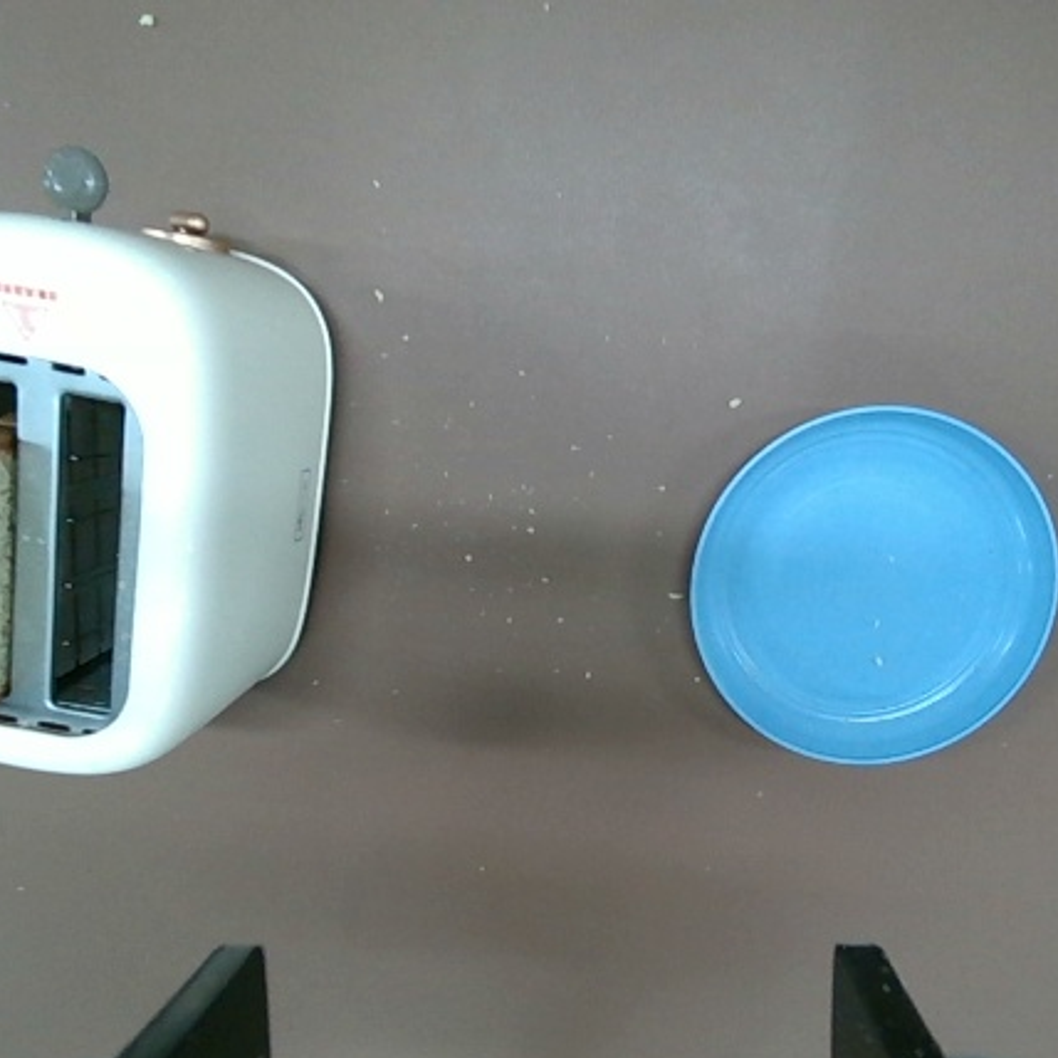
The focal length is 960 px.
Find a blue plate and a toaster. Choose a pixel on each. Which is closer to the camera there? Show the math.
Blue plate: at (878, 562), depth ≈ 52.8 cm
Toaster: at (156, 359), depth ≈ 35.6 cm
Depths: 35.6 < 52.8
Closer to the camera: toaster
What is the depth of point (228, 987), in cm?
13.6
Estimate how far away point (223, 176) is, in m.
0.487
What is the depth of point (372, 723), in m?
0.561
